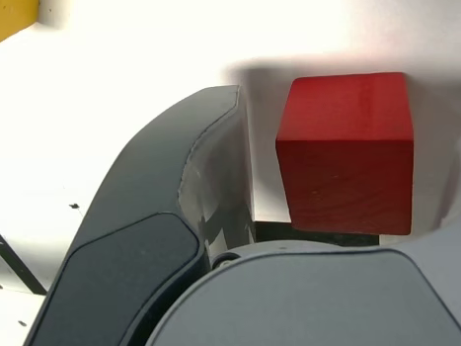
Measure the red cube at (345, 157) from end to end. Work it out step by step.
Real size ≈ 5.5 cm
Edge pixels: (345, 75), (345, 232)
Size in the image = 232 − 75 = 157 px
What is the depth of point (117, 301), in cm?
6.2
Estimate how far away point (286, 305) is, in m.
0.054
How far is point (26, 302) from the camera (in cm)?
35.0
